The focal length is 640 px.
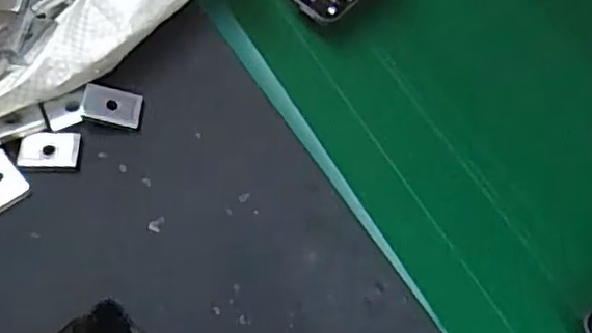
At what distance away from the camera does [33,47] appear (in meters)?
0.32

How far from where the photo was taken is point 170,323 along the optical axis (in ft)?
0.91

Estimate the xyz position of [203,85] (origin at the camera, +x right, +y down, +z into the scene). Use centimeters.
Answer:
(-5.0, -4.3, 34.2)

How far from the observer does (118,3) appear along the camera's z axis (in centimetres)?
32.9

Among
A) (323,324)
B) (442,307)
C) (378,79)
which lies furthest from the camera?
(378,79)

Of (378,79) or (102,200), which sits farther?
(378,79)

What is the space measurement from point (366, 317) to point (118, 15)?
193 millimetres

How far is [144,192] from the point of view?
0.31 m

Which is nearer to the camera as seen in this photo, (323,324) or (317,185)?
(323,324)

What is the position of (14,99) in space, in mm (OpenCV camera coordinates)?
(-135, -32, 307)

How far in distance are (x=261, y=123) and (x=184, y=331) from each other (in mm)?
113

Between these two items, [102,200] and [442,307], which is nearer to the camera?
[102,200]

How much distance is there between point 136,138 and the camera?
0.33 meters

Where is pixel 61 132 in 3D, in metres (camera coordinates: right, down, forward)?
(-0.117, -0.017, 0.318)

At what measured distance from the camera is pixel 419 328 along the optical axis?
0.28 metres

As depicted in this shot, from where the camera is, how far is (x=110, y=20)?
325mm

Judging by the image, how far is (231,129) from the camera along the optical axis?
0.33 meters

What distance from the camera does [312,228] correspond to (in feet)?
1.00

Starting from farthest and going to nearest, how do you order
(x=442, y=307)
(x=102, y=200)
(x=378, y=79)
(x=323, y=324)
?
(x=378, y=79)
(x=442, y=307)
(x=102, y=200)
(x=323, y=324)

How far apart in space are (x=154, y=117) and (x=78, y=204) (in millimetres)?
59

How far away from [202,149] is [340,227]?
80 mm

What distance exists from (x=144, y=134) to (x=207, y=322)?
0.344ft

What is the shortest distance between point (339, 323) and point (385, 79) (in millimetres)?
162
